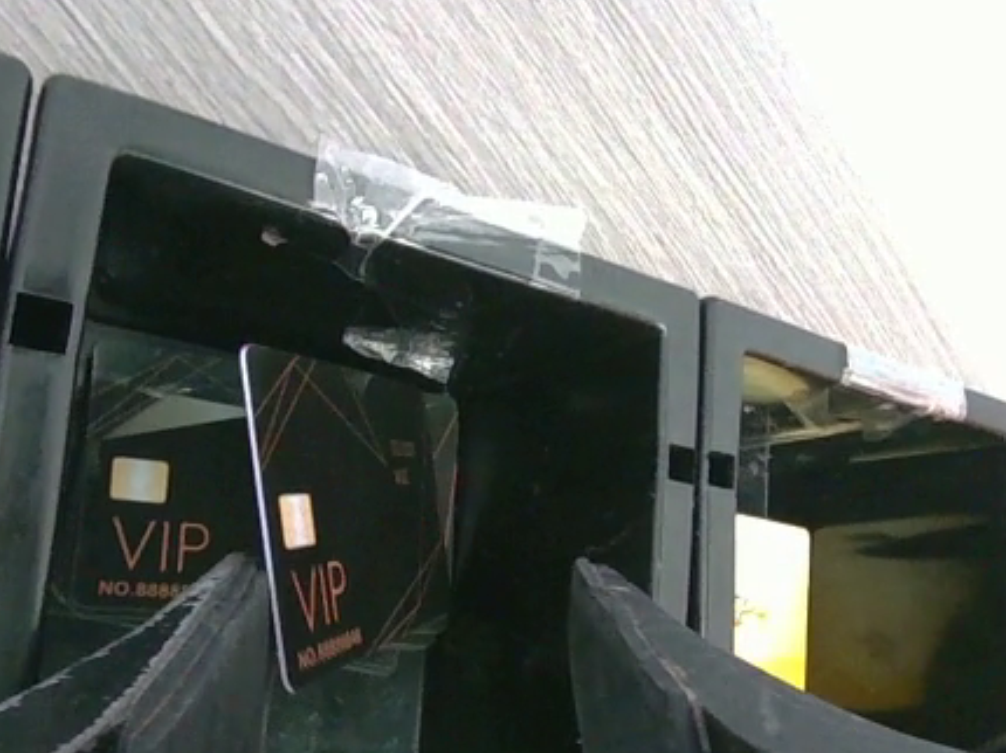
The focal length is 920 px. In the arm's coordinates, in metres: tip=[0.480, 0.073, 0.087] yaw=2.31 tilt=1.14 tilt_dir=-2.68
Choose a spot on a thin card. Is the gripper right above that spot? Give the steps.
Thin card: at (375, 534)
Where the gripper would land: (339, 595)
Gap right in the picture ≈ 0.011 m
Gap up in the picture ≈ 0.013 m
Picture right, in the arm's axes = (cos(yaw), sin(yaw)) = (cos(2.31), sin(2.31)) = (-0.674, 0.739)
Picture up, in the arm's axes = (-sin(yaw), cos(yaw)) = (-0.739, -0.674)
Move = gap right * picture right + gap up * picture up = 0.011 * (-0.674, 0.739) + 0.013 * (-0.739, -0.674) = (-0.017, -0.001) m
Target = tip + move = (0.480, 0.073) + (-0.017, -0.001) = (0.463, 0.072) m
Length of the move = sqrt((-0.017)^2 + (-0.001)^2) = 0.017 m
Lined up (within 0.02 m)? 0.017 < 0.02, so yes
